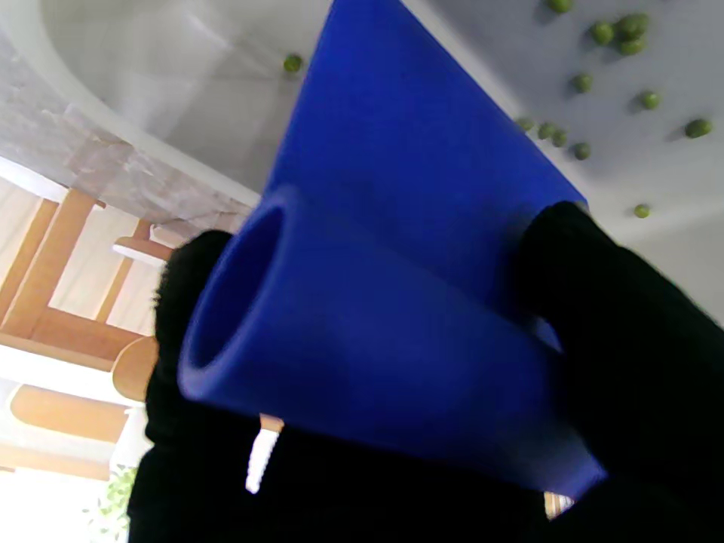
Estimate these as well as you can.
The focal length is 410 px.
Of the spot at x=568, y=161 and the spot at x=54, y=483, the lower depth value goes to the spot at x=568, y=161.
The segment joining the spot at x=568, y=161 and the spot at x=136, y=299 has a length of 30.3cm.
The spot at x=473, y=65 and the spot at x=74, y=177 differ in depth, and the closer of them is the spot at x=473, y=65.
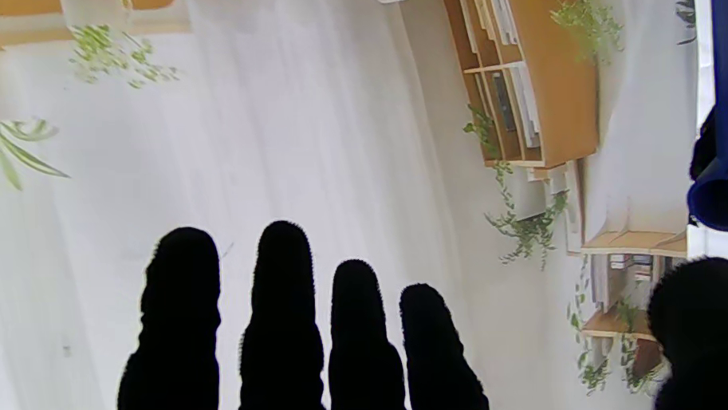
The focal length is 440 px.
Of the spot at x=48, y=366 and the spot at x=314, y=18, the lower depth value goes to the spot at x=48, y=366.
The segment joining the spot at x=522, y=87 and the spot at x=80, y=240 has a length of 50.3cm.
The spot at x=107, y=270 and the spot at x=522, y=87 differ in depth, and the closer of them is the spot at x=107, y=270.
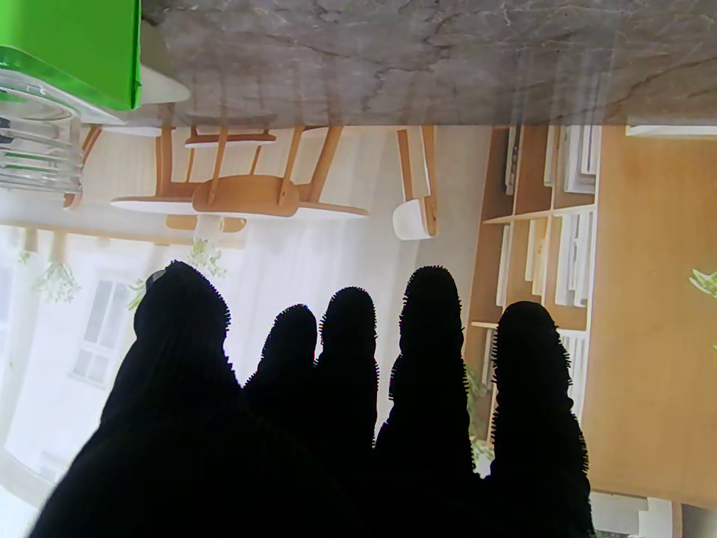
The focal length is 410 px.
Of the spot at x=258, y=160 and the spot at x=225, y=45, the lower depth value goes to the spot at x=225, y=45.
The segment joining the spot at x=463, y=30 and the spot at x=520, y=101 has a length of 15.0cm.
The spot at x=463, y=30 and the spot at x=520, y=101 differ in depth, and the closer of them is the spot at x=463, y=30.
